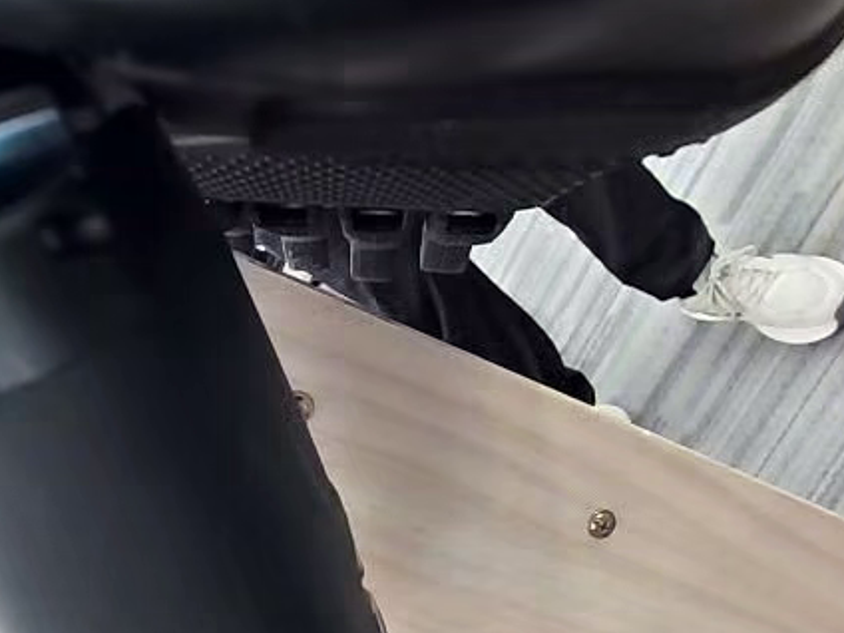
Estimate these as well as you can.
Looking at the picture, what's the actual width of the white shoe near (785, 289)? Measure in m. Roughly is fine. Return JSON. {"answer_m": 0.12}
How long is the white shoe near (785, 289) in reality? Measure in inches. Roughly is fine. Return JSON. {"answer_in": 8}
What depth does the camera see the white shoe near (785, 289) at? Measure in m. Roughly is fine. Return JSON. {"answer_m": 0.87}
